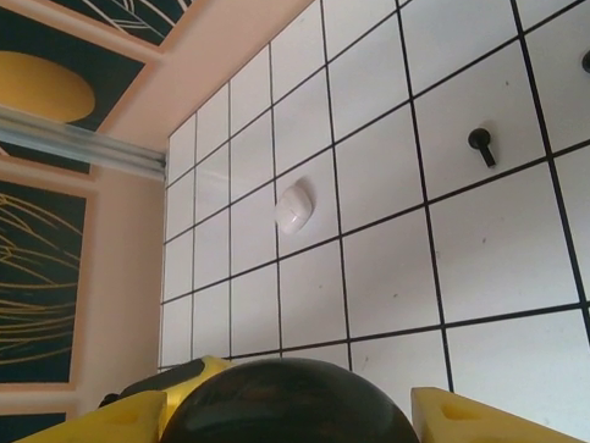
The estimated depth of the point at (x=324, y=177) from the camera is 20.0 in.
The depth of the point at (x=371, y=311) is 16.7 in.
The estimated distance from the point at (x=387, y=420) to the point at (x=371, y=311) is 13.9 in.
